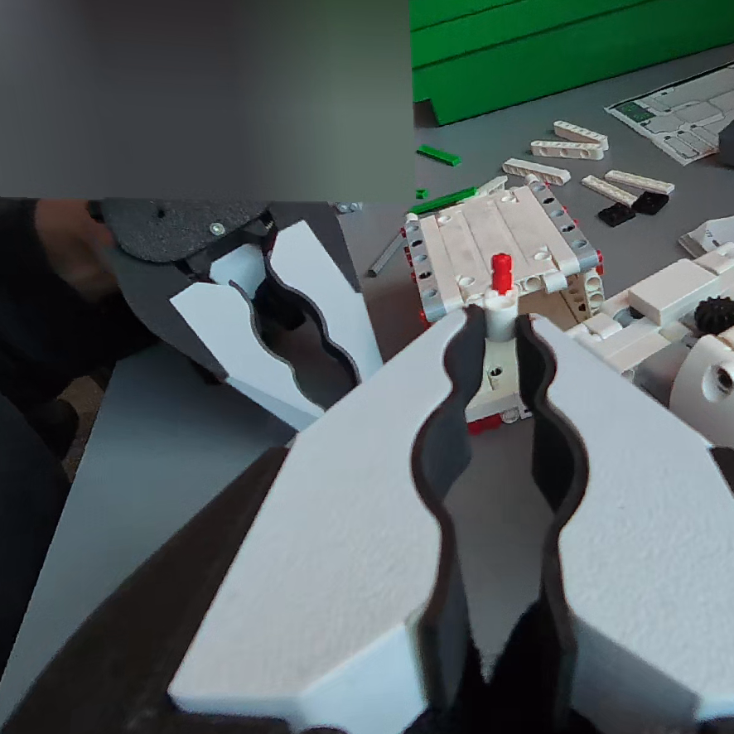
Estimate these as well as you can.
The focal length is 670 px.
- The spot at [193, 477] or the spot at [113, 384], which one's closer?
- the spot at [193, 477]
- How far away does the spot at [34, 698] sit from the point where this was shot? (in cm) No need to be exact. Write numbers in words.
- seven centimetres
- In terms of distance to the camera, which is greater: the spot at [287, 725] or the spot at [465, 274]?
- the spot at [465, 274]
